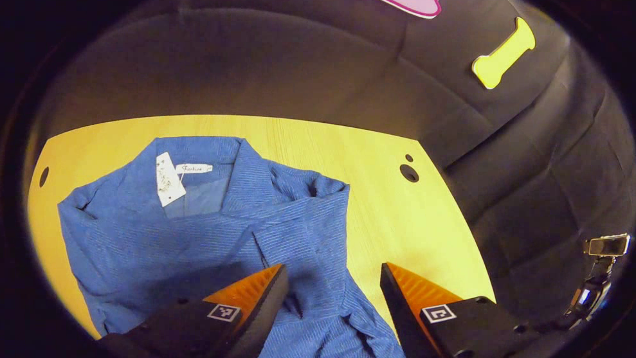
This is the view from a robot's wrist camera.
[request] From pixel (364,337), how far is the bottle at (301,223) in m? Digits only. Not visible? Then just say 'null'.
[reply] null
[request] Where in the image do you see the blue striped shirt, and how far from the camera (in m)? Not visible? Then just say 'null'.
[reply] (191,243), 0.184 meters
